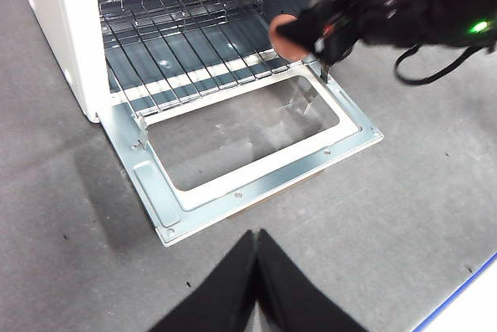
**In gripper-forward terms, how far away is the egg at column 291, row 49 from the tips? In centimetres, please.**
33.8 centimetres

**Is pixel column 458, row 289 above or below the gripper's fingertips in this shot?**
below

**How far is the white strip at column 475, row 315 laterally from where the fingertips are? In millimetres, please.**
right by 235 millimetres

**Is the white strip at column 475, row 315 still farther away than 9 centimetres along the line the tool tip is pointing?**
yes

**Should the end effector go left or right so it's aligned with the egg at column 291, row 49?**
right

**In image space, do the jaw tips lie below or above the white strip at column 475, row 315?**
above

